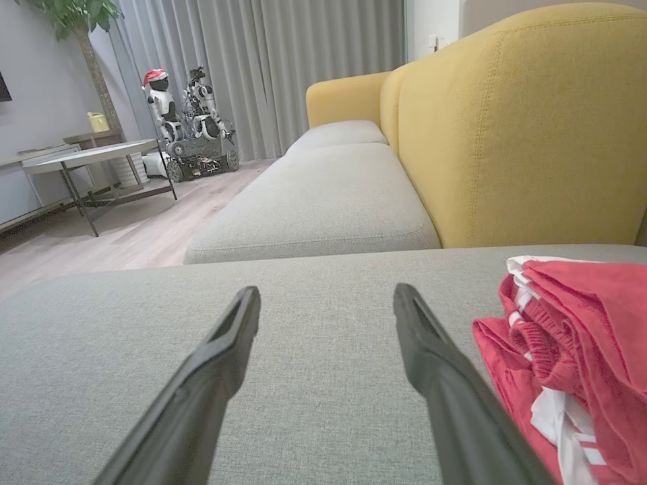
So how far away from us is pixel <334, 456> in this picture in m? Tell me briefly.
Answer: The range from the camera to pixel <334, 456> is 0.213 m.
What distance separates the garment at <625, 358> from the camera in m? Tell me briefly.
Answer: In camera coordinates, the garment at <625, 358> has a depth of 0.169 m.
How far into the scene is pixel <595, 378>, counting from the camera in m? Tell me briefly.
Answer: Pixel <595, 378> appears at a camera distance of 0.171 m.
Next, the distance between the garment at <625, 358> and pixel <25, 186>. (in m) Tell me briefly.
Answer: A string stretched from the garment at <625, 358> to pixel <25, 186> would measure 2.923 m.
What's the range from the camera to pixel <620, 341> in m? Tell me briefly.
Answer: The depth of pixel <620, 341> is 0.175 m.
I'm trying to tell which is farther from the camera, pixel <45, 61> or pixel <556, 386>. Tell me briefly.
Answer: In this photo, of pixel <45, 61> and pixel <556, 386>, the more distant one is pixel <45, 61>.
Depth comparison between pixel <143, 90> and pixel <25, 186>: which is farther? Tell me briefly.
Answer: In this photo, of pixel <143, 90> and pixel <25, 186>, the more distant one is pixel <143, 90>.
